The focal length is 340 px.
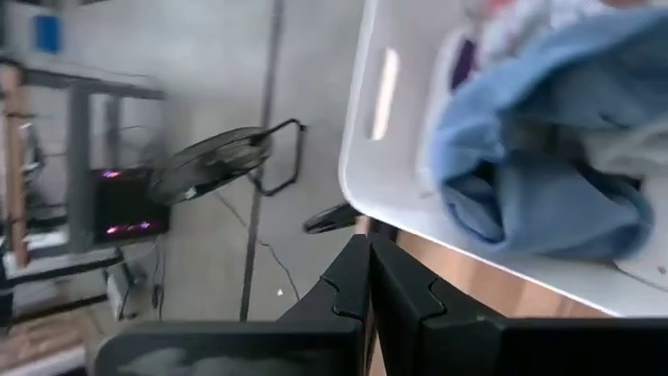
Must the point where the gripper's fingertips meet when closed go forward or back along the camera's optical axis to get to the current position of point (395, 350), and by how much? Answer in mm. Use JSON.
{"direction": "back", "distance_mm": 34}

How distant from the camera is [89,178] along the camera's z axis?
2188mm

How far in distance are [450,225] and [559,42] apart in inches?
4.21

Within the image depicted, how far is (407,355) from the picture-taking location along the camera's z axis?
67 mm

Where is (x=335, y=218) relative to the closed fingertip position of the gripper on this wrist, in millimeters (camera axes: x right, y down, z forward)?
(-14, 5, 167)

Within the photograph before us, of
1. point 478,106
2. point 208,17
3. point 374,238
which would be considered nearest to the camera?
point 374,238

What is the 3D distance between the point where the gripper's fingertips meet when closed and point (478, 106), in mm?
80

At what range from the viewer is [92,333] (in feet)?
13.764

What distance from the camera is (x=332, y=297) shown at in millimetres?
65

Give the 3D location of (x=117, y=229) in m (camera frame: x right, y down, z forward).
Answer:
(-1.577, 0.282, 2.376)

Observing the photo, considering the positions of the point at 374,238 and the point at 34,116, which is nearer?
the point at 374,238

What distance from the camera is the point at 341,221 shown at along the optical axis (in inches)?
11.03

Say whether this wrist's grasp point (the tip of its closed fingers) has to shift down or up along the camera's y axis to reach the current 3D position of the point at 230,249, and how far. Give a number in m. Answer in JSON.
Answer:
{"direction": "down", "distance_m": 0.346}

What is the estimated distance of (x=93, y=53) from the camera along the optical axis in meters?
3.539

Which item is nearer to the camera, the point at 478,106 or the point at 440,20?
the point at 478,106

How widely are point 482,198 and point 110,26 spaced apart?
4044mm

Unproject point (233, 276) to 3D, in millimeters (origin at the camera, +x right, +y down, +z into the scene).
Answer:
(-652, 530, 2061)

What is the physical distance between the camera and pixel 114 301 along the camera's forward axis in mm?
3261

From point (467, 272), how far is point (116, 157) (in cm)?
309.3

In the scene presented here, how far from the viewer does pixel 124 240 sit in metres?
2.430

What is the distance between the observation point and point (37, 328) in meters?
4.090

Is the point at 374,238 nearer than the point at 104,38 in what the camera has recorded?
Yes

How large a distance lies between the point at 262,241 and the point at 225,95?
2.932 ft

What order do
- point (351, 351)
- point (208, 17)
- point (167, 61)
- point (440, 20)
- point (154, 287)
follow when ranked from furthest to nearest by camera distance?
point (154, 287) > point (167, 61) > point (208, 17) > point (440, 20) > point (351, 351)

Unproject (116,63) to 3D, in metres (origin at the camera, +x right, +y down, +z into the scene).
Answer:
(-2.061, -1.161, 3.085)

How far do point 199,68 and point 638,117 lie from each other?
2.415m

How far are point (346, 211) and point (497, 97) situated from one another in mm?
156
